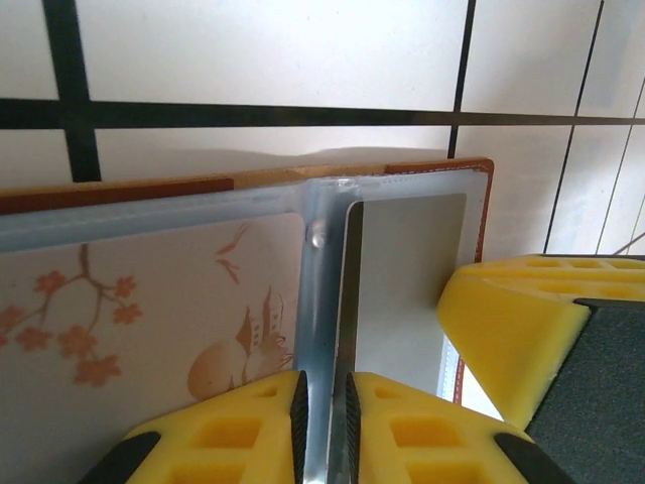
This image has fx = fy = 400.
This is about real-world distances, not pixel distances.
[request] need distance the spot at (277, 338) to the spot at (358, 267)
[reply] About 1.0 inches.
[request] Length of the straight line joining the spot at (483, 381) and the spot at (384, 294)?
[reply] About 1.3 inches.
[request] Need depth of the spot at (483, 381) from the camera.
[reply] About 4.1 inches.
[request] Tell me how far into the scene the spot at (277, 338) sits, measured from the camera.
[reply] About 3.3 inches.
[request] Measure the spot at (412, 248) to the spot at (388, 263), straight line.
[reply] About 0.4 inches.
[request] How far off is the spot at (384, 294) from whoever took this picture?
[reply] About 4.2 inches.
